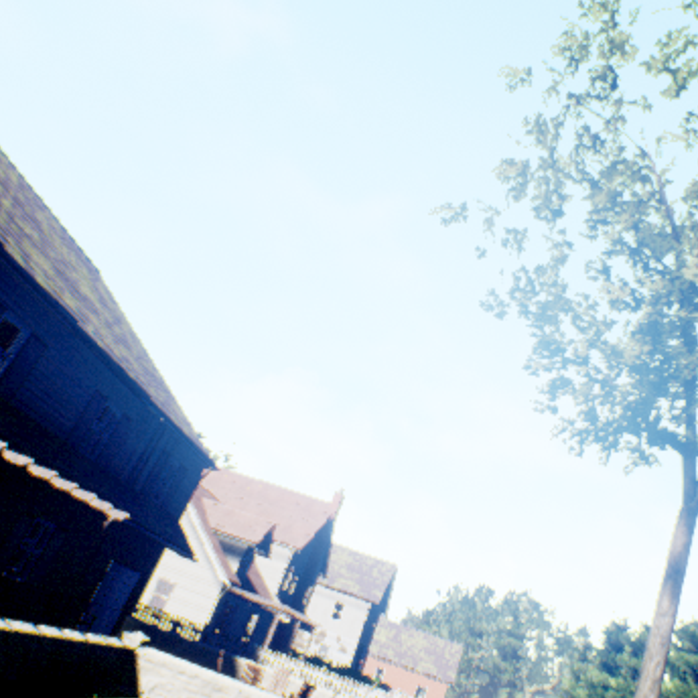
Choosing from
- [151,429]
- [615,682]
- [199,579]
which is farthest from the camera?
[615,682]

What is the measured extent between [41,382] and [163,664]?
745cm

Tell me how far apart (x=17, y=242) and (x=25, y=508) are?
6891 mm

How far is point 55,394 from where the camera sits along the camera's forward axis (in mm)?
17847

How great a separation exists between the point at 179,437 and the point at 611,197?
54.9ft

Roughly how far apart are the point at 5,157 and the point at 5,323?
5564 mm

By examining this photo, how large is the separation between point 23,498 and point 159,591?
1739 centimetres

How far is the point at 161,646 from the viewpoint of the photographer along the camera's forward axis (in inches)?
947

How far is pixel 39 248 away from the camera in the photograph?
17.9 m

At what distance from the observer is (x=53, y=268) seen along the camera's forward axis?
59.7 ft

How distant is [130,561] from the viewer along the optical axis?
23.8 meters

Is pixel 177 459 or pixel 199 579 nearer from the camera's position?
pixel 177 459

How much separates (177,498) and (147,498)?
2.32 meters

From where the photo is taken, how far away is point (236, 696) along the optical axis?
1379cm

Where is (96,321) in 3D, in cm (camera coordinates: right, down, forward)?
(-704, -78, 1977)

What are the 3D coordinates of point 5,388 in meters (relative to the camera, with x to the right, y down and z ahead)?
(-7.73, 0.92, 16.17)

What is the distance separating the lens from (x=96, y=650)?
42.7 feet

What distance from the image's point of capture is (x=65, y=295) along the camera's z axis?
1780 cm

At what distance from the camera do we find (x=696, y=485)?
56.0 feet

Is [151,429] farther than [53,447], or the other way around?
[151,429]

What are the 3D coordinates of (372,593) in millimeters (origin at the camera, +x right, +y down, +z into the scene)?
(2486, 22090, 58917)

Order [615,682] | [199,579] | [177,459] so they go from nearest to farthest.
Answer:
[177,459]
[199,579]
[615,682]

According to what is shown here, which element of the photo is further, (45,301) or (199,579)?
(199,579)
